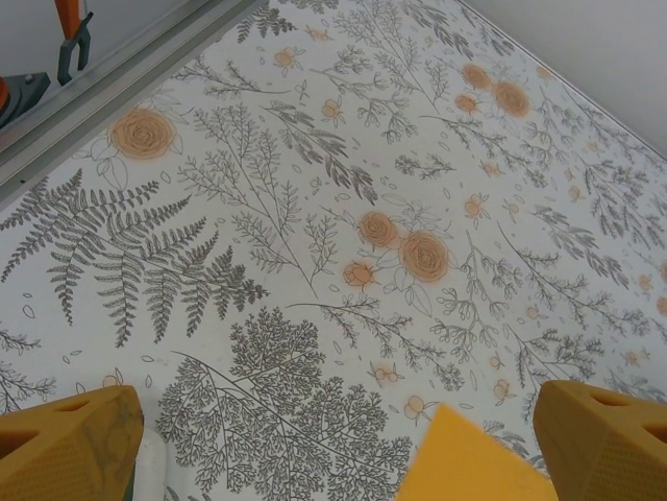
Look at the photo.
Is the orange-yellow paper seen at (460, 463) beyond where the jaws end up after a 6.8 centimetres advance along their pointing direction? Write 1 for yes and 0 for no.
1
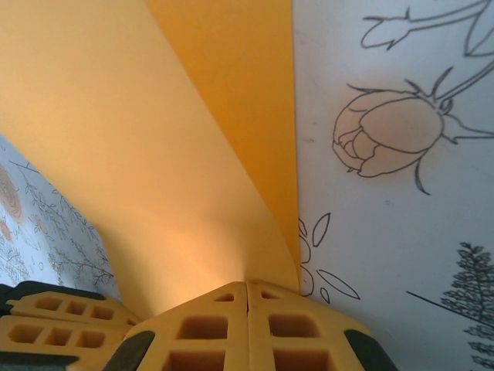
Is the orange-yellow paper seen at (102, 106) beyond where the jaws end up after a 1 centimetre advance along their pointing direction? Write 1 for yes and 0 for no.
1
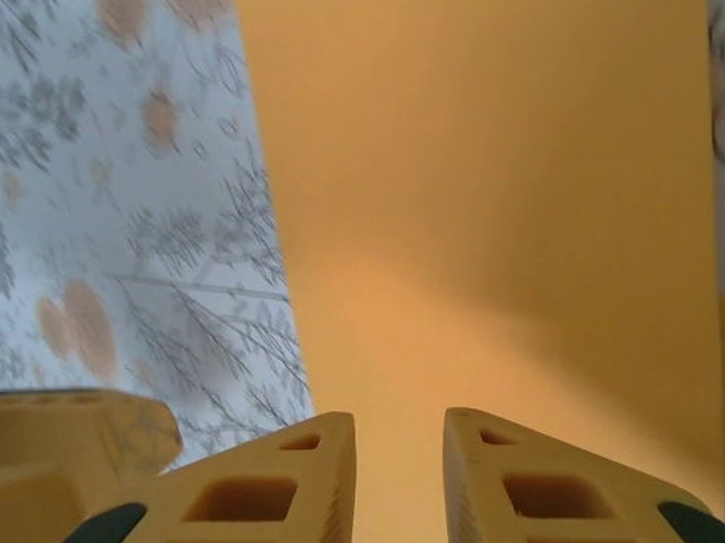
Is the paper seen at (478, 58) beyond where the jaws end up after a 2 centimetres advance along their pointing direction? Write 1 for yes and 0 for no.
1
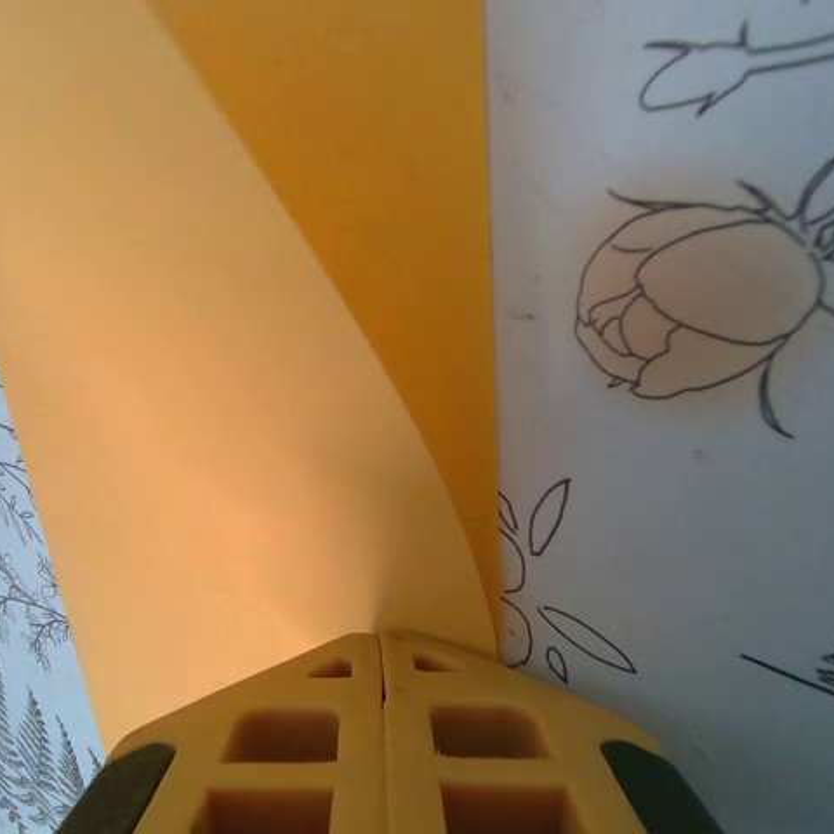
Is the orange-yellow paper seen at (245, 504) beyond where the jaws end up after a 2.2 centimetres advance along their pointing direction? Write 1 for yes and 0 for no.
0
